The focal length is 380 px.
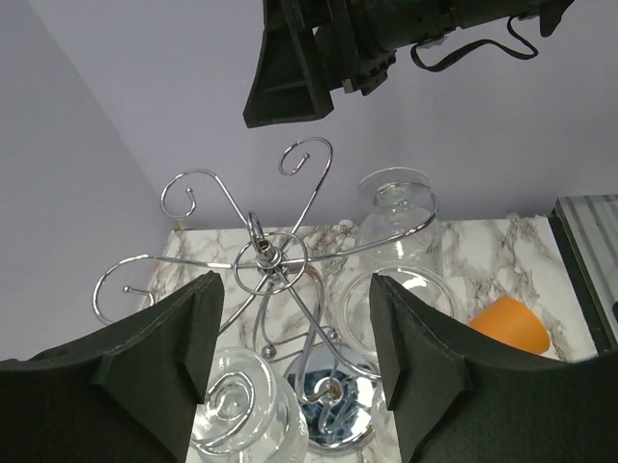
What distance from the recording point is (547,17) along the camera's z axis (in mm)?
207

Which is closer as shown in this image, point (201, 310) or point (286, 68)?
point (201, 310)

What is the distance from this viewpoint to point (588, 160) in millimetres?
595

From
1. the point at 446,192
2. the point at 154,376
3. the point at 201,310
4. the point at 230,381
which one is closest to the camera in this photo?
the point at 154,376

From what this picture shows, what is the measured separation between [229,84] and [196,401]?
532mm

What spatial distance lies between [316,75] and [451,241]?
491 mm

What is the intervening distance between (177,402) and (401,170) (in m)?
0.60

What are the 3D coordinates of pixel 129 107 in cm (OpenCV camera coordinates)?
(-29.6, -20.9, 61.0)

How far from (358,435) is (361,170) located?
0.41 meters

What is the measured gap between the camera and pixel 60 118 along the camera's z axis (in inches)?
21.18

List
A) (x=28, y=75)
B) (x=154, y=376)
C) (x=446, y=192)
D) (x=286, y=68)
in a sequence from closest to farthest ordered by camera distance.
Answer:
(x=154, y=376), (x=286, y=68), (x=28, y=75), (x=446, y=192)

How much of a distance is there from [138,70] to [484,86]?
19.67 inches

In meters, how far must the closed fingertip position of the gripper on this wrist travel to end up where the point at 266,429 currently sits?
0.09

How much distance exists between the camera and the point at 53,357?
0.07 m

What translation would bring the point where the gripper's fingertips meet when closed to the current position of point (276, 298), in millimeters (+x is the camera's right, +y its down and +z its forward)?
(-53, 87, 493)

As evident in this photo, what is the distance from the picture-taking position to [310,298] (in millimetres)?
630

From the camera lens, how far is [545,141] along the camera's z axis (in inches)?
22.63

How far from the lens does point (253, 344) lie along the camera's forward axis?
593 mm

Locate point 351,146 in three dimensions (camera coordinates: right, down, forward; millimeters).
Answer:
(64, -149, 624)

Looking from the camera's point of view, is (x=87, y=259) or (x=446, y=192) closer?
(x=87, y=259)

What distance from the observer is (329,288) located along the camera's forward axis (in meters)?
0.64

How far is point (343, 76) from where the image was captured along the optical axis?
25.2 cm

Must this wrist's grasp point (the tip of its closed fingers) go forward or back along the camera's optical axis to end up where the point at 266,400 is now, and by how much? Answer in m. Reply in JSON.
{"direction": "forward", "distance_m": 0.053}

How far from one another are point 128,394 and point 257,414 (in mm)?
138

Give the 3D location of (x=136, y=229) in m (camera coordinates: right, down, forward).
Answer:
(-0.324, -0.013, 0.695)

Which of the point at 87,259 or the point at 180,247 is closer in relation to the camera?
the point at 87,259

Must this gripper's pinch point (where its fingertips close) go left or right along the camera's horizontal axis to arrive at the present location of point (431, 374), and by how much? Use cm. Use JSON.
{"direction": "right", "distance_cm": 3.1}
